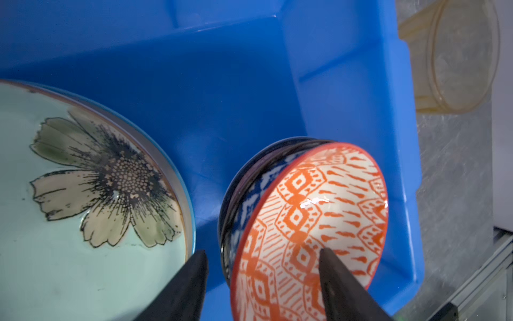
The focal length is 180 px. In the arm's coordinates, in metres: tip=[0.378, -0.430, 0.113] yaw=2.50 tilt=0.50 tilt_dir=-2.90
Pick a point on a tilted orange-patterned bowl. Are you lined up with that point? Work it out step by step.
Tilted orange-patterned bowl: pixel (319, 200)
Spot straight below the gripper: (228, 204)
Gap right in the picture ≈ 0.066 m
Gap up in the picture ≈ 0.014 m
Picture right, in the arm's axes = (cos(yaw), sin(yaw)) = (cos(2.50), sin(2.50)) = (-0.801, 0.598)
Picture up, in the arm's axes = (-sin(yaw), cos(yaw)) = (-0.598, -0.801)
Move = gap right · picture right + gap up · picture up = 0.066 · (-0.801, 0.598) + 0.014 · (-0.598, -0.801) = (-0.061, 0.028) m
Goal = tip + move = (0.378, -0.430) + (-0.061, 0.028) = (0.317, -0.402) m
Length of the move = √((-0.061)² + 0.028²) = 0.067 m
Lined up (within 0.02 m)? 0.067 ≥ 0.02, so no
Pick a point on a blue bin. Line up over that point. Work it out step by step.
Blue bin: pixel (222, 97)
Spot straight below the gripper: (228, 204)
Gap right in the picture ≈ -0.004 m
Gap up in the picture ≈ 0.096 m
Picture right, in the arm's axes = (cos(yaw), sin(yaw)) = (cos(2.50), sin(2.50)) = (-0.801, 0.598)
Picture up, in the arm's axes = (-sin(yaw), cos(yaw)) = (-0.598, -0.801)
Move = gap right · picture right + gap up · picture up = -0.004 · (-0.801, 0.598) + 0.096 · (-0.598, -0.801) = (-0.054, -0.079) m
Goal = tip + move = (0.378, -0.430) + (-0.054, -0.079) = (0.324, -0.509) m
Length of the move = √((-0.054)² + (-0.079)²) = 0.096 m
Already lined up (within 0.02 m)? 0.096 ≥ 0.02, so no
